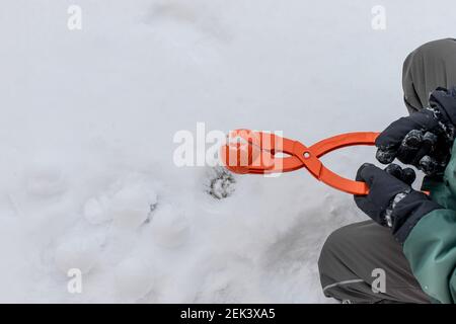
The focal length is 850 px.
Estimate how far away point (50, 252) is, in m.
1.580
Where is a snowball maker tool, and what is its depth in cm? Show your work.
Pixel: (297, 158)
Opposite edges: (222, 150), (372, 144)
Size in pixels = √((372 - 222)² + (150 - 144)²) = 150 px
True size ≈ 25.6 cm
Depth = focal length · true size / size in pixels = 850 · 25.6 / 150 = 145.1 cm
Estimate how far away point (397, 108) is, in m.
1.735
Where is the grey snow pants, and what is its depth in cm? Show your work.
Pixel: (361, 263)
Opposite edges: (323, 247), (429, 300)
Size in pixels = √((429 - 323)² + (300 - 247)²) = 119 px
True size ≈ 19.9 cm
Depth = focal length · true size / size in pixels = 850 · 19.9 / 119 = 142.1 cm
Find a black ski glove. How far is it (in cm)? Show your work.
Pixel: (392, 198)
Opposite edges: (361, 166), (416, 222)
Size in pixels = √((416 - 361)² + (222 - 166)²) = 78 px
True size ≈ 12.3 cm
Depth = focal length · true size / size in pixels = 850 · 12.3 / 78 = 134.0 cm
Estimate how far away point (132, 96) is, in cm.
169.3
